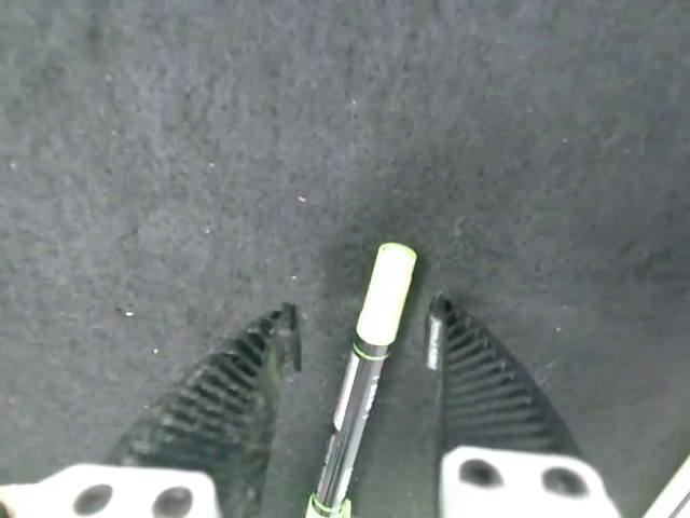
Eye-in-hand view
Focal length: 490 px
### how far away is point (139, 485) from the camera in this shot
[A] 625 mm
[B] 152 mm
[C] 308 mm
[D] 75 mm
[D]

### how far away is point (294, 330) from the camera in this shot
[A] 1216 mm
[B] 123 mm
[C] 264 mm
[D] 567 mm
[B]

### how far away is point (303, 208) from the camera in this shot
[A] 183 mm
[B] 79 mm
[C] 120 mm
[C]

